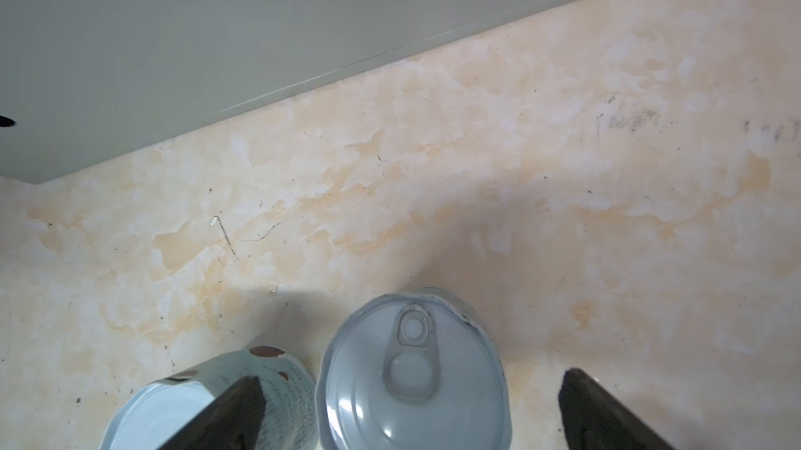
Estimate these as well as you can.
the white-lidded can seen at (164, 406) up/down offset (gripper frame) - 4.2 cm down
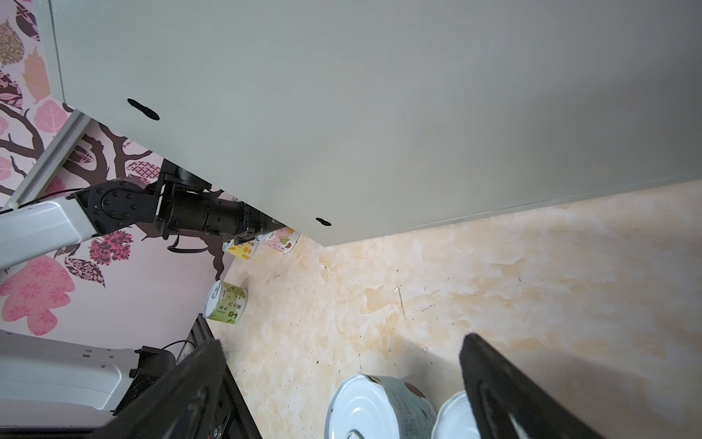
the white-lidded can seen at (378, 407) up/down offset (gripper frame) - 11.9 cm down
